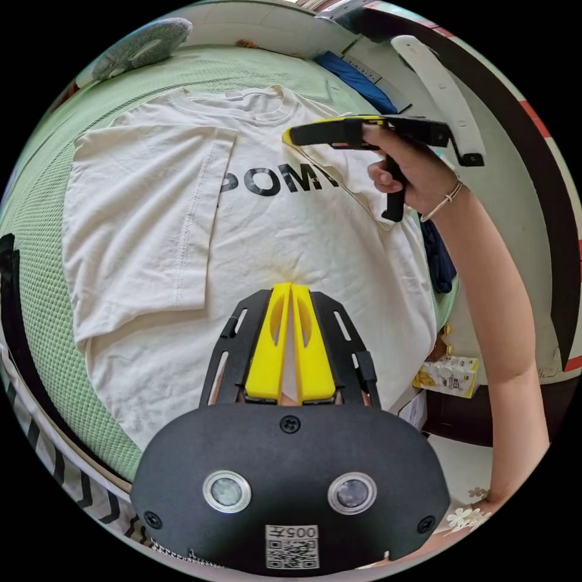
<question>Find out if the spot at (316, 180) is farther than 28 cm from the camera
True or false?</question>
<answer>False</answer>
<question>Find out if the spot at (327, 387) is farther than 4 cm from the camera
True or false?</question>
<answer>True</answer>
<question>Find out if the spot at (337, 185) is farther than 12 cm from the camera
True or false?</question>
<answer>True</answer>
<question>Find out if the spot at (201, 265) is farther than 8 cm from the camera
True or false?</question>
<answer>True</answer>
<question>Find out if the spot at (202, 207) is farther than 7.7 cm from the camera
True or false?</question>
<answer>True</answer>
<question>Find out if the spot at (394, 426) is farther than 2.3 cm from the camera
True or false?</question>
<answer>True</answer>
